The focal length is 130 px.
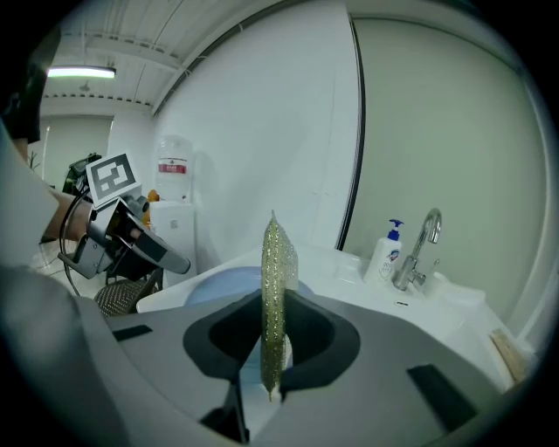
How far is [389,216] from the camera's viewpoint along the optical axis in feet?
1.508

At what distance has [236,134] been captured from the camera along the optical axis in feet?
2.117

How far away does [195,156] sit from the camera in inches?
35.44

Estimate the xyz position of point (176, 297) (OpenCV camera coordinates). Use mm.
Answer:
(-191, 140, 197)

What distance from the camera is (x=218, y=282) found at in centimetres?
26.4

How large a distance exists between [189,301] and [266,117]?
75.4cm

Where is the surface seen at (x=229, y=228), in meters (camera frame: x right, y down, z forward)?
(-0.283, 0.024, 0.756)

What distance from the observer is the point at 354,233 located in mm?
549

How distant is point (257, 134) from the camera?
0.576 metres

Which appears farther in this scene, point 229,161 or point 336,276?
point 229,161

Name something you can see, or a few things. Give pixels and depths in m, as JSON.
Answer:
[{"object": "scrubber", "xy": [272, 262], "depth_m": 0.099}]

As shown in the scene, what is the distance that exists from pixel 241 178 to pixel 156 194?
2.305 ft

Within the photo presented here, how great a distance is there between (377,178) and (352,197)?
14.0 cm

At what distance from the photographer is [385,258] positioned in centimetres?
29.5

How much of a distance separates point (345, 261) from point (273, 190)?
407mm

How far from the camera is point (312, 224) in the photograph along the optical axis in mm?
501

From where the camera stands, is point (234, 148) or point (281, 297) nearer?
point (281, 297)

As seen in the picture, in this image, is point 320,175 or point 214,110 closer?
point 320,175
